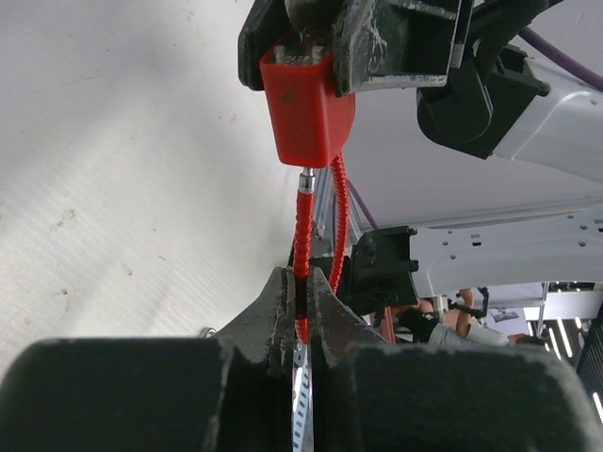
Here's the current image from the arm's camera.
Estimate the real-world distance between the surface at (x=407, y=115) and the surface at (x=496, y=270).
roughly 0.339 meters
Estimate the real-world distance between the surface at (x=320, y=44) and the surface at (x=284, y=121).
roughly 0.021 meters
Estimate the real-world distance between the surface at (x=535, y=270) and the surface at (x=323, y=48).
roughly 0.355 meters
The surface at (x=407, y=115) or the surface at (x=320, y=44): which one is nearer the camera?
the surface at (x=320, y=44)
